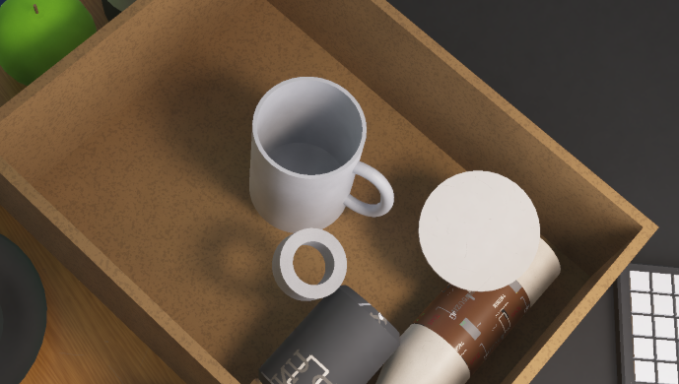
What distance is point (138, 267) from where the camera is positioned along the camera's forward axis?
2.650 ft

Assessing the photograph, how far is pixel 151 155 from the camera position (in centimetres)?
84.6

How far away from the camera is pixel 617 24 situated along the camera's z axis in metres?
0.951

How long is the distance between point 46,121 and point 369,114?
0.887 ft

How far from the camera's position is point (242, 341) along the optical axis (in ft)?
2.602

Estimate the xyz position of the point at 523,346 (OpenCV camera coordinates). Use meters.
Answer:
(0.149, 0.124, 0.815)

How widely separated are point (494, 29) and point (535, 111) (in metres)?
0.090

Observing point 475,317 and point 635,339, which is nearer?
point 475,317

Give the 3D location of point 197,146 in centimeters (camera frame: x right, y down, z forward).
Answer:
(-11.9, -3.8, 85.4)

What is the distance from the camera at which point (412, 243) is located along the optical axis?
839mm

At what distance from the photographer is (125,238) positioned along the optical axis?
0.816 m

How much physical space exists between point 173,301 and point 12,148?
16.9 centimetres

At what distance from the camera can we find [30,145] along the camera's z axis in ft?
2.544

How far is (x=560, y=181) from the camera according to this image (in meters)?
0.775

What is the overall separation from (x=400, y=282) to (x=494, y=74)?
220mm
